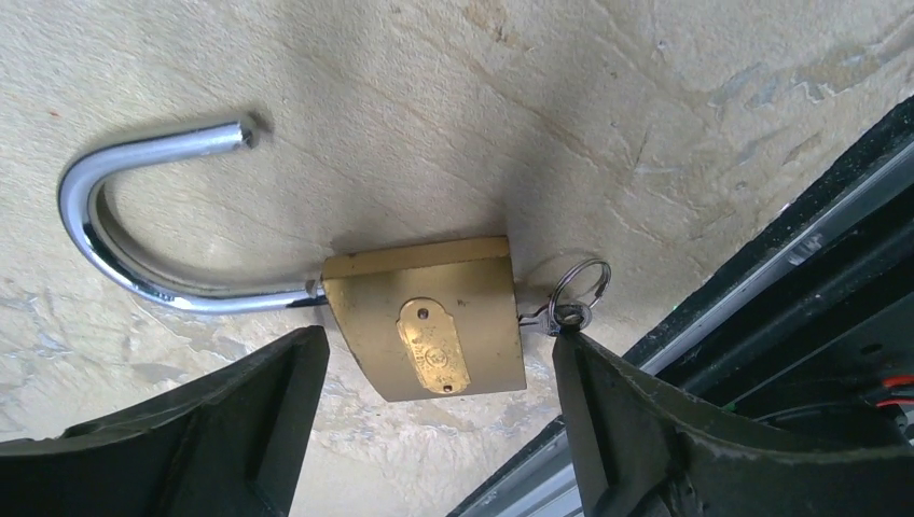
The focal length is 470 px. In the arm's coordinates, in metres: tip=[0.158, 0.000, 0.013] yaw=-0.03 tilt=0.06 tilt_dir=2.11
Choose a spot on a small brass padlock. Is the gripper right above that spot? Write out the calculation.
Small brass padlock: pixel (424, 306)
Spot straight below the gripper: (440, 337)
Offset right in the picture ≈ -0.004 m
Offset up in the picture ≈ 0.022 m
Picture right, in the arm's axes = (cos(yaw), sin(yaw)) = (cos(-0.03), sin(-0.03)) = (1.000, -0.030)
Picture up, in the arm's axes = (-sin(yaw), cos(yaw)) = (0.030, 1.000)
Move = offset right × picture right + offset up × picture up = -0.004 × (1.000, -0.030) + 0.022 × (0.030, 1.000) = (-0.003, 0.022) m
Target = tip + move = (0.158, 0.000) + (-0.003, 0.022) = (0.155, 0.022) m
Distance to move = √((-0.003)² + 0.022²) = 0.022 m
Lined up (within 0.02 m)? 0.022 ≥ 0.02, so no
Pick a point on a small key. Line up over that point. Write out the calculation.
Small key: pixel (572, 312)
Spot straight below the gripper: (440, 337)
Offset right in the picture ≈ 0.043 m
Offset up in the picture ≈ 0.004 m
Picture right, in the arm's axes = (cos(yaw), sin(yaw)) = (cos(-0.03), sin(-0.03)) = (1.000, -0.030)
Picture up, in the arm's axes = (-sin(yaw), cos(yaw)) = (0.030, 1.000)
Move = offset right × picture right + offset up × picture up = 0.043 × (1.000, -0.030) + 0.004 × (0.030, 1.000) = (0.043, 0.003) m
Target = tip + move = (0.158, 0.000) + (0.043, 0.003) = (0.201, 0.003) m
Distance to move = √(0.043² + 0.003²) = 0.043 m
Lined up before the move (within 0.02 m)? 0.043 ≥ 0.02, so no
